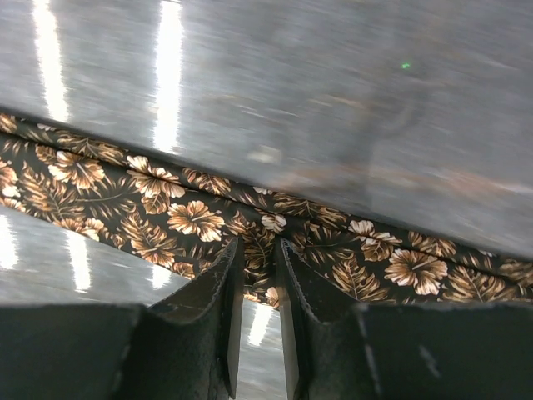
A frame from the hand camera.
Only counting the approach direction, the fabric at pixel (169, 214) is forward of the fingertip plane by 1.5 centimetres.
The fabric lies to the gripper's left.
